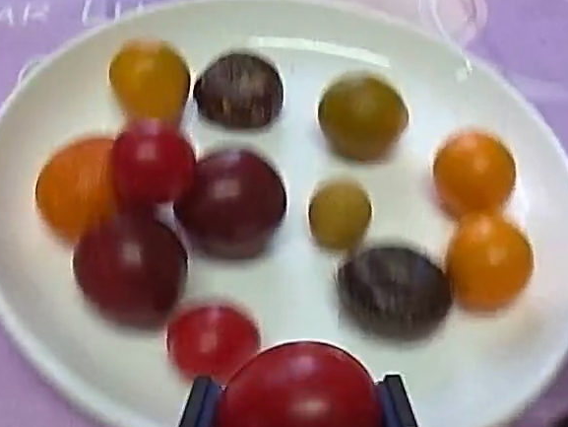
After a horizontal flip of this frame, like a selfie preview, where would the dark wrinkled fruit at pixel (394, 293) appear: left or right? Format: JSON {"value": "left"}
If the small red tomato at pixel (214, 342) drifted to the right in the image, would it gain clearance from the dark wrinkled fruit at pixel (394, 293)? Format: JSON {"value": "no"}
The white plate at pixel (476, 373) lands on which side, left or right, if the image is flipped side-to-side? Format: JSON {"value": "left"}
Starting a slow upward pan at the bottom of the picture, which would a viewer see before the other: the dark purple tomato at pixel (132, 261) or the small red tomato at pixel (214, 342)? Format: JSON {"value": "the small red tomato"}
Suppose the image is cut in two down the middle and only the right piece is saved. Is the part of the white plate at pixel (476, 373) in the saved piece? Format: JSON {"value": "yes"}
